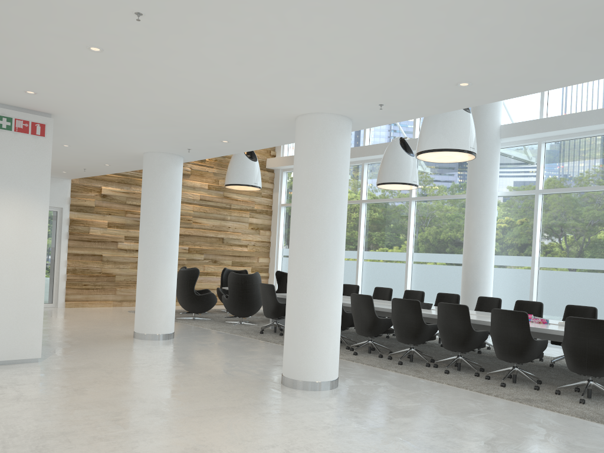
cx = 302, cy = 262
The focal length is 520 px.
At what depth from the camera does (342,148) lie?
19.4ft

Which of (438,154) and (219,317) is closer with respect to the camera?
(438,154)

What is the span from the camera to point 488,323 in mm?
7292

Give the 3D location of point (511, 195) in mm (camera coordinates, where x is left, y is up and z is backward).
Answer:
(-4593, 1476, -11489)

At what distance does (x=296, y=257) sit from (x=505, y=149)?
25.6 feet

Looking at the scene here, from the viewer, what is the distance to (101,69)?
15.8 ft

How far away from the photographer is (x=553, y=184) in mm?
10907

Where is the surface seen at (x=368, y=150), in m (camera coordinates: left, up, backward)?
(-1.76, 2.95, -13.79)

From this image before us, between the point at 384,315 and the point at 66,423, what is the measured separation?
20.4 feet

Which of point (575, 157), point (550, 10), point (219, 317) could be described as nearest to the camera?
point (550, 10)

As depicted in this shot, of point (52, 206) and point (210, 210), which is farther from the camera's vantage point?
point (210, 210)

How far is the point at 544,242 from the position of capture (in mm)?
11004

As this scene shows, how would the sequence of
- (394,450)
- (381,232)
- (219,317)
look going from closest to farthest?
1. (394,450)
2. (219,317)
3. (381,232)

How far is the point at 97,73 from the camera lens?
16.2 ft

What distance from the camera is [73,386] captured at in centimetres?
549

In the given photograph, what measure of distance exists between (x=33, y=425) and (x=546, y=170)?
10519 millimetres

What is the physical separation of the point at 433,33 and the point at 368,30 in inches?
18.0

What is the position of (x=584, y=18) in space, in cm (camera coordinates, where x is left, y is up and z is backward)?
(-182, 157, -337)

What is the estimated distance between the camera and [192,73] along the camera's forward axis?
4787 mm

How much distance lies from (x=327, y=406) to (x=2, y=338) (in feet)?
13.1

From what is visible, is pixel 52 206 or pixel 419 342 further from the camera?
pixel 52 206

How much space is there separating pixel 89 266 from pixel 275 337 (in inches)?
236

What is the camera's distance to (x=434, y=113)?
5.62 meters
